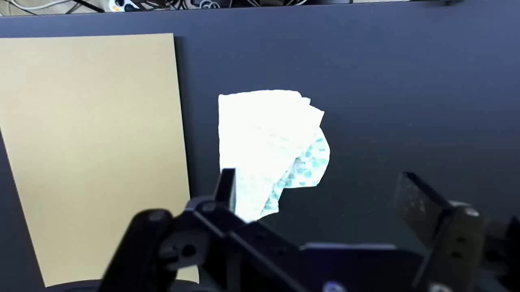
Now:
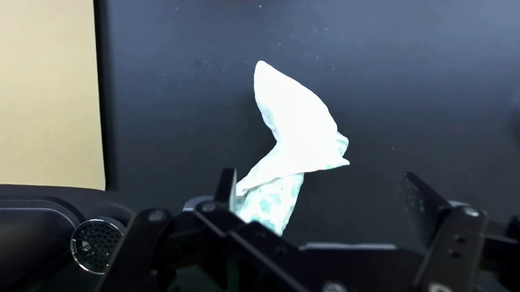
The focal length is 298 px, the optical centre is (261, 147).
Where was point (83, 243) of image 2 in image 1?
out of view
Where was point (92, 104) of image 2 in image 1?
hidden
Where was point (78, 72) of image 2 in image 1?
[174, 196]
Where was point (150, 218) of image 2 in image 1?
on the gripper
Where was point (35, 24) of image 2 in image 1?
[138, 163]
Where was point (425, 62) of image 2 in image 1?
[461, 176]
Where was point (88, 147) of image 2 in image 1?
hidden
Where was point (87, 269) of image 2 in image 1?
out of view
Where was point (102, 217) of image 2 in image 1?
out of view
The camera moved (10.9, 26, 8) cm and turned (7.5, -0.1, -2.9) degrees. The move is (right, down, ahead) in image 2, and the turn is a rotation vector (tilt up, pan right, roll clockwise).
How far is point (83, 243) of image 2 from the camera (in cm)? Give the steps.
Same point in image 1: out of view, so can't triangulate
Depth by eye ≈ 46.9 cm
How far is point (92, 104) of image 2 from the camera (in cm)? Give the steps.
Same point in image 1: hidden, so can't triangulate
Depth by eye ≈ 44.7 cm
